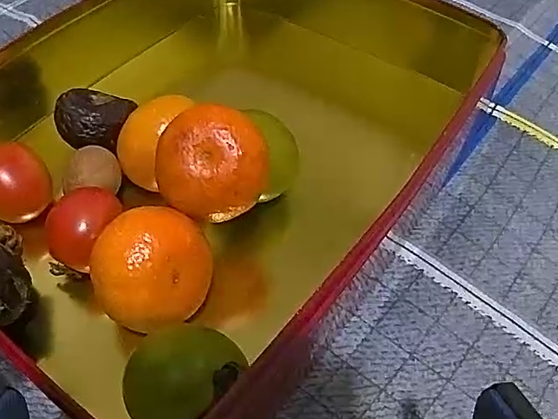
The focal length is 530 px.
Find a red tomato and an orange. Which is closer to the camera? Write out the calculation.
Red tomato: pixel (11, 181), depth ≈ 19.2 cm
Orange: pixel (151, 264), depth ≈ 15.6 cm
Depths: 15.6 < 19.2
Closer: orange
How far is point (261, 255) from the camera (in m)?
0.200
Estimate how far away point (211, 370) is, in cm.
13.8
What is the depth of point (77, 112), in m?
0.207
